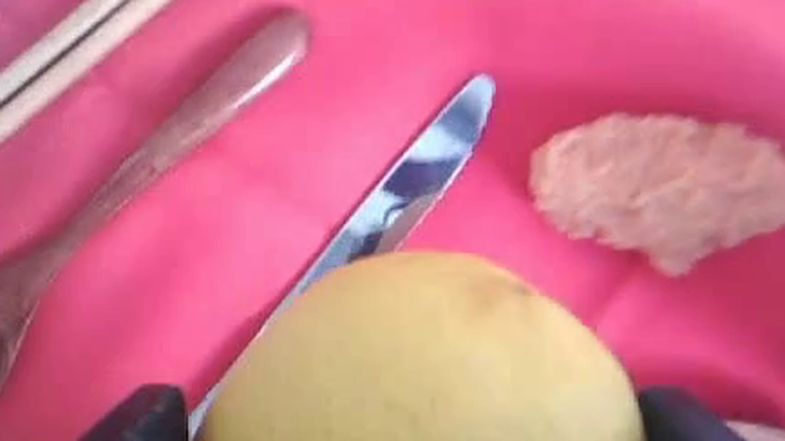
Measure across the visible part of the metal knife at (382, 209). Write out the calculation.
Physical size ≈ 1.7 cm
Edges: (366, 195), (410, 233)
Apparent size = sqrt((410 - 366)^2 + (233 - 195)^2) = 58 px
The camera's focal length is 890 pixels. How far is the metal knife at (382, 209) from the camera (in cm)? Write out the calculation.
Depth = focal length * physical size / apparent size = 890 * 1.7 / 58 = 26.1 cm
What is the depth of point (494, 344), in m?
0.10
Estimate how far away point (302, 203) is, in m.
0.27
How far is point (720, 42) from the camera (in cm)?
24.8
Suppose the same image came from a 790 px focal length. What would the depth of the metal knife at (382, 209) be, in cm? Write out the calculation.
Depth = focal length * physical size / apparent size = 790 * 1.7 / 58 = 23.2 cm
